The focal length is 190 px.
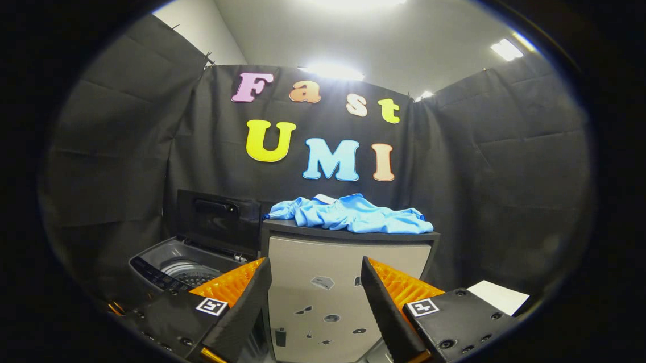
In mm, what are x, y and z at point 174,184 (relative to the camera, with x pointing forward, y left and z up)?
(835, 867, -7)

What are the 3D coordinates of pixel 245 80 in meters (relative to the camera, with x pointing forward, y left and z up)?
(1.103, 0.571, 0.870)

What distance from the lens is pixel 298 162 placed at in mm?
1149

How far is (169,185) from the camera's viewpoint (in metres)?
0.817

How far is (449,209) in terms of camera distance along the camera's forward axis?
0.945 meters

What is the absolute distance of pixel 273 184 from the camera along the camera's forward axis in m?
1.097

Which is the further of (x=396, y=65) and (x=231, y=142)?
(x=396, y=65)

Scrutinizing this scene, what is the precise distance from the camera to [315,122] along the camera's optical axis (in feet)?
3.915

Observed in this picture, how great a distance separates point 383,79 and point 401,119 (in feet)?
5.252

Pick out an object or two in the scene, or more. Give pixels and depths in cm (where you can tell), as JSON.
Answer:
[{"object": "crumpled light-blue garment", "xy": [351, 215]}, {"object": "grey top-loading washing machine", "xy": [180, 268], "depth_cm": 50.3}, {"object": "black cloth wall", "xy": [493, 164]}]

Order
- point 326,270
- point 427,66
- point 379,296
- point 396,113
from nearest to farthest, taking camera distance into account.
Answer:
point 379,296 < point 326,270 < point 396,113 < point 427,66

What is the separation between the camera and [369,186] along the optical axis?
1.176m

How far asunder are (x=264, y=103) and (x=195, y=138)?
1.735ft

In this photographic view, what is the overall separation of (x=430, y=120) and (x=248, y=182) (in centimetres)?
136.7

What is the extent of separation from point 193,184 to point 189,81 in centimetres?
87.0

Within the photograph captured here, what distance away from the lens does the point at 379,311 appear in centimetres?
8.6

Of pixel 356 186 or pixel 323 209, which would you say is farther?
pixel 356 186

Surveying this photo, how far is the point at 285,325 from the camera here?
0.333 meters
